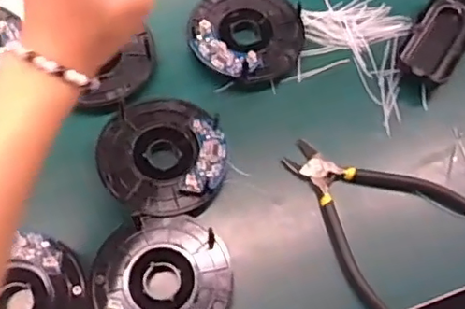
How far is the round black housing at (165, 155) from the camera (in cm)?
47.3
